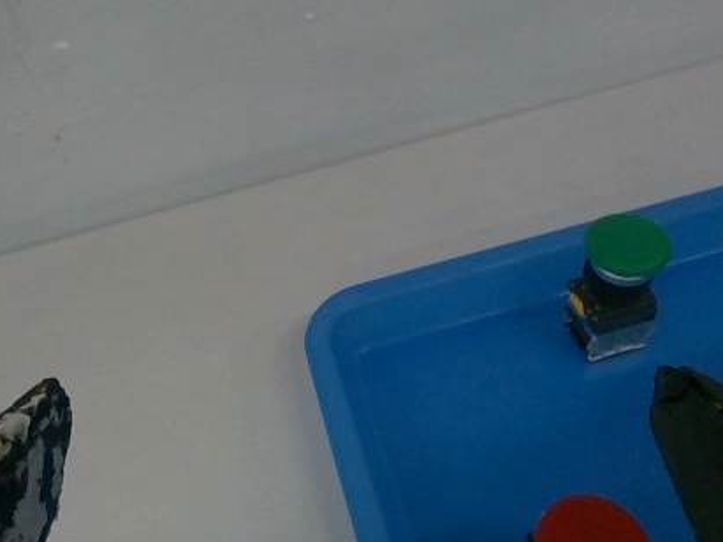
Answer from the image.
Jaw opening for the green button? Round it. Say it as you would aloud.
Answer: Four centimetres.
The green button — depth? Round it. Say it as you would aloud.
Answer: Thirty-three centimetres.
